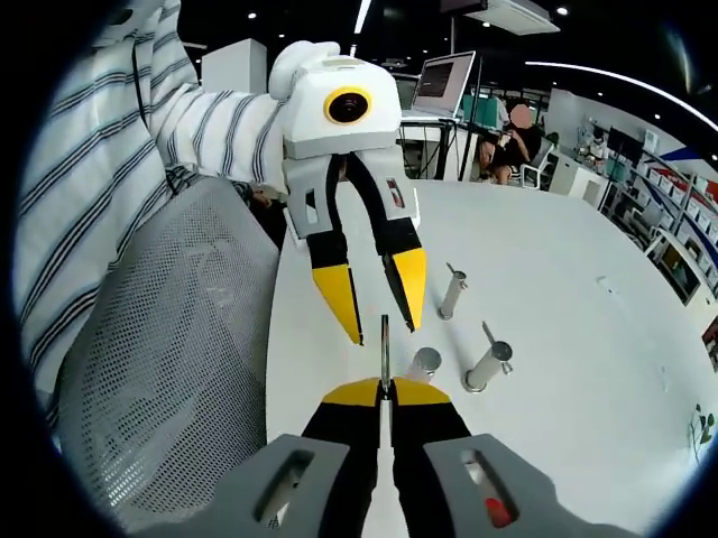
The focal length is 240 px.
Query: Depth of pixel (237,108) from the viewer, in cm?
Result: Approximately 17.7 centimetres
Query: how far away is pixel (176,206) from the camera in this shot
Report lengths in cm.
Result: Approximately 19.1 centimetres
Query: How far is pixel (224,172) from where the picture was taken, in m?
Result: Approximately 0.215 metres
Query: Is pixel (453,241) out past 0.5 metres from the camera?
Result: No
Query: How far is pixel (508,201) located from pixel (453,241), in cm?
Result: Approximately 31.9 centimetres
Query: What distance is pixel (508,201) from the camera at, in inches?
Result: Approximately 21.7 inches
